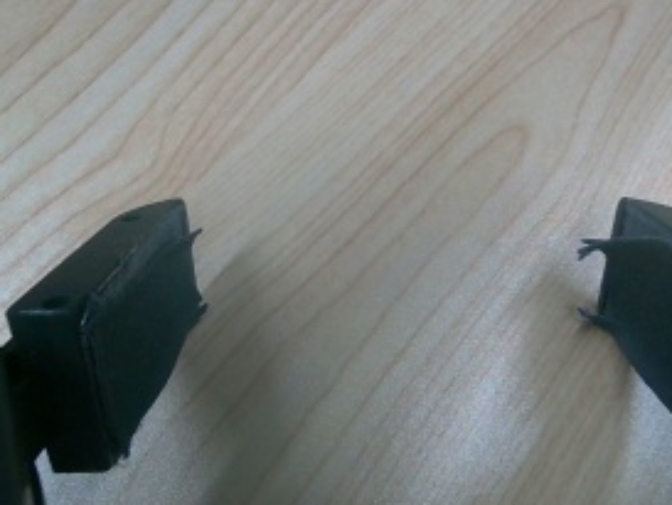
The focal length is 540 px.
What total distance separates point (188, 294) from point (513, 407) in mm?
62

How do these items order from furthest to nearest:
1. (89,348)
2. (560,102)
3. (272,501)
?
1. (560,102)
2. (272,501)
3. (89,348)

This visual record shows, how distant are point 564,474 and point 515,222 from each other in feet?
0.157

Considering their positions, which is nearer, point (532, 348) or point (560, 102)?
point (532, 348)

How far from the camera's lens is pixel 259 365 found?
9.9cm

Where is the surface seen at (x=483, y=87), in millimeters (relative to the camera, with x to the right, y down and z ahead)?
(34, -38, 122)

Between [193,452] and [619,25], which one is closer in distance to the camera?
[193,452]

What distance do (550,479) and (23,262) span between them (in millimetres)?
108

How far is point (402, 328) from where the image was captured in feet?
0.331

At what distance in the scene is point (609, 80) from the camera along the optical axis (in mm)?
122

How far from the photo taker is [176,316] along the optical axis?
8.9 centimetres

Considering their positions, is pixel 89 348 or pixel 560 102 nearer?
pixel 89 348

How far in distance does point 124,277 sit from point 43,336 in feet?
0.040

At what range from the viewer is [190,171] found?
0.116m

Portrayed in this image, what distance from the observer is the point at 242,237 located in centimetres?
11.0

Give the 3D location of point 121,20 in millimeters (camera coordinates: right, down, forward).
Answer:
(-53, -57, 134)

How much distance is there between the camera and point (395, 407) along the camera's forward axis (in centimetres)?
9.5

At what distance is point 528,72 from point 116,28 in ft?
0.330

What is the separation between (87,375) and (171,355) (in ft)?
0.069

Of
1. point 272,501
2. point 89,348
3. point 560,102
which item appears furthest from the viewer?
point 560,102

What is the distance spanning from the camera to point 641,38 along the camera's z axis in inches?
5.00

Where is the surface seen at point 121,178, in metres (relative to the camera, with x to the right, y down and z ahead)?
(-0.046, -0.016, 0.116)

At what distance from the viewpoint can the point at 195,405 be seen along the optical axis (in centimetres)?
9.7
